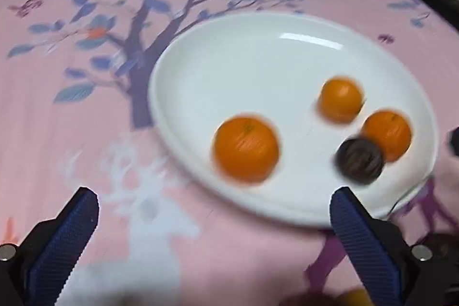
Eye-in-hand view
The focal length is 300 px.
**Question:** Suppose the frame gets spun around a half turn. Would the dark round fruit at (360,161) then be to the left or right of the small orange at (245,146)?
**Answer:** Left

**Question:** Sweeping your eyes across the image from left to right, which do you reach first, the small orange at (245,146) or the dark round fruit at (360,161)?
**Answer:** The small orange

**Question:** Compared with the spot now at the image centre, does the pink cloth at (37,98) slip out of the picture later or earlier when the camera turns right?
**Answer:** Earlier

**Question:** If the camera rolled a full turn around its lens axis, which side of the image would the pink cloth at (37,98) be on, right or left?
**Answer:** Left

